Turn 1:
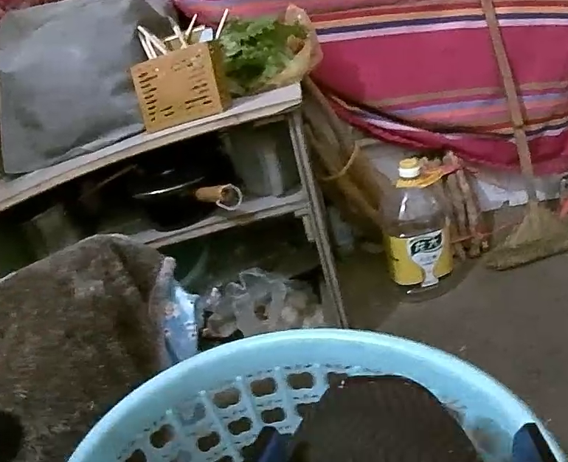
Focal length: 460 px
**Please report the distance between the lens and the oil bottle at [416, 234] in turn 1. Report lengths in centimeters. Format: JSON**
{"estimate_cm": 98.9}

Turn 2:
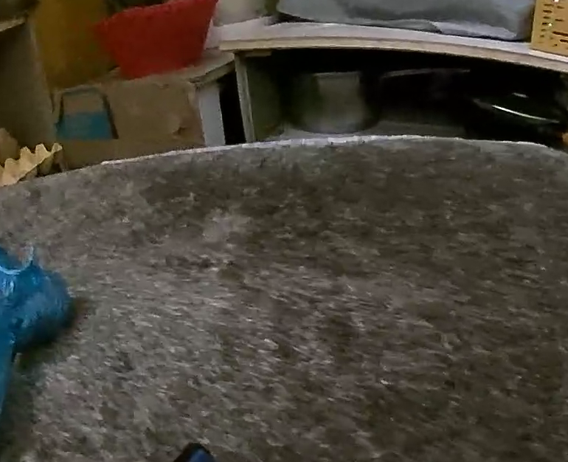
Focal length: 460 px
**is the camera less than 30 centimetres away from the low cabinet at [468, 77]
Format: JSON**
{"estimate": false}

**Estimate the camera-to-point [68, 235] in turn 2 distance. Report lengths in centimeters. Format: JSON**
{"estimate_cm": 32.7}

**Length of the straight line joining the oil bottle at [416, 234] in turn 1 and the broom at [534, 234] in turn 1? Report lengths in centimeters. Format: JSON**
{"estimate_cm": 37.8}

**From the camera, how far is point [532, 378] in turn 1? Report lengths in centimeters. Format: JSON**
{"estimate_cm": 74.6}

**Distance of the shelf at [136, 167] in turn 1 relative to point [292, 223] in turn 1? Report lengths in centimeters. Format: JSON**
{"estimate_cm": 38.7}

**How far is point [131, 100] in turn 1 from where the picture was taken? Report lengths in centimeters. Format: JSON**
{"estimate_cm": 81.2}

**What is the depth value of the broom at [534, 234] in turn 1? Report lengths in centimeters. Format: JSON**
{"estimate_cm": 108.4}

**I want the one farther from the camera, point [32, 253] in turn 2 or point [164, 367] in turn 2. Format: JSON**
{"estimate": "point [32, 253] in turn 2"}

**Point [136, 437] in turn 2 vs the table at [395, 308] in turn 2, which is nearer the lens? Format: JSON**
{"estimate": "point [136, 437] in turn 2"}

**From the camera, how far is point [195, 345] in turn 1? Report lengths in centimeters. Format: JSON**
{"estimate_cm": 49.1}

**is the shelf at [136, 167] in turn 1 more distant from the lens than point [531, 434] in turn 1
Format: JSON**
{"estimate": true}

